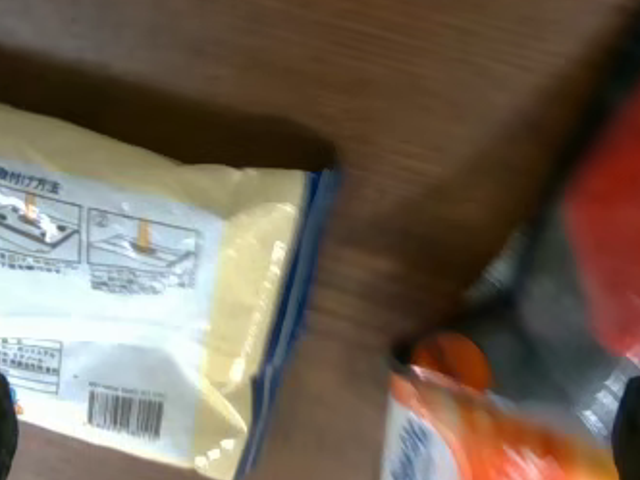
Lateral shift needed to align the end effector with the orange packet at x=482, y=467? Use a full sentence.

In the left-right direction, the orange packet at x=482, y=467 is displaced from the claw by 0.045 m right.

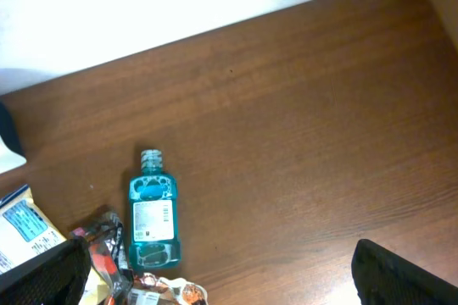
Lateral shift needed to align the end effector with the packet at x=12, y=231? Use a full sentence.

In the left-right direction, the packet at x=12, y=231 is displaced from the claw by 0.294 m left.

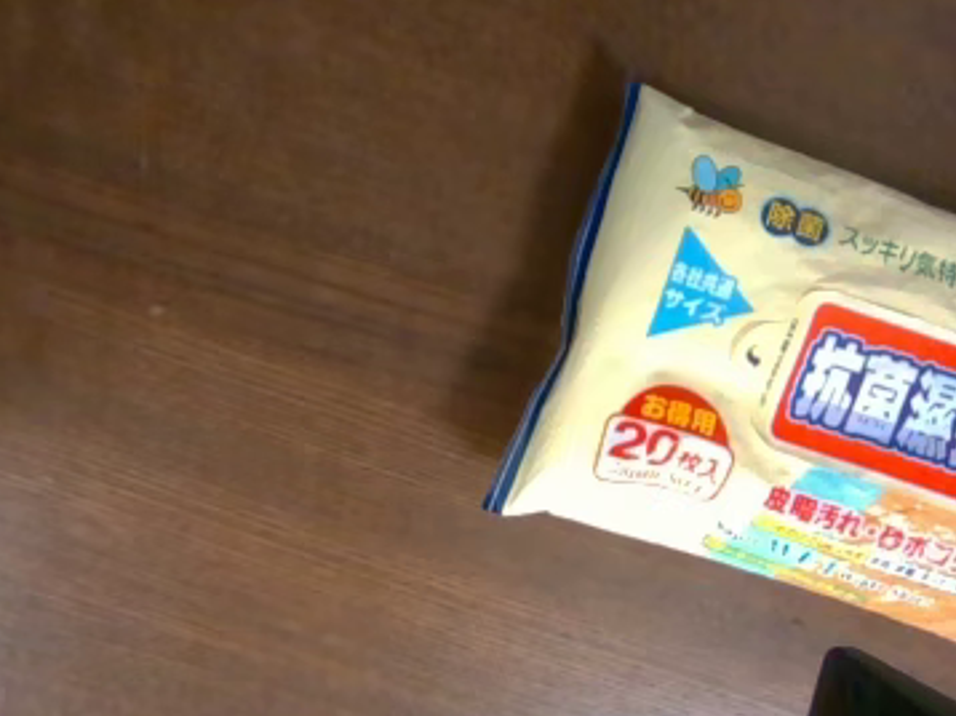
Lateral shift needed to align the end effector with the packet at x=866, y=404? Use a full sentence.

In the left-right direction, the packet at x=866, y=404 is displaced from the claw by 0.141 m right.

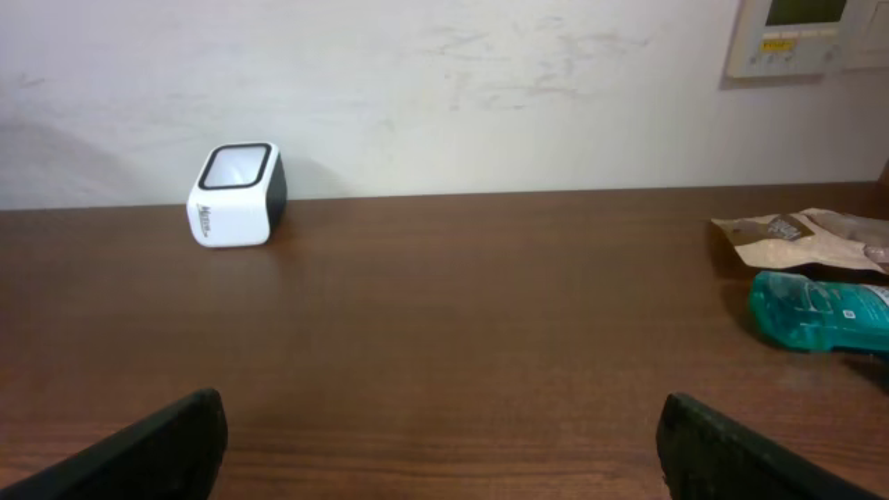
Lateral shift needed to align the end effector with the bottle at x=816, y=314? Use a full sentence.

In the left-right direction, the bottle at x=816, y=314 is displaced from the claw by 0.270 m right.

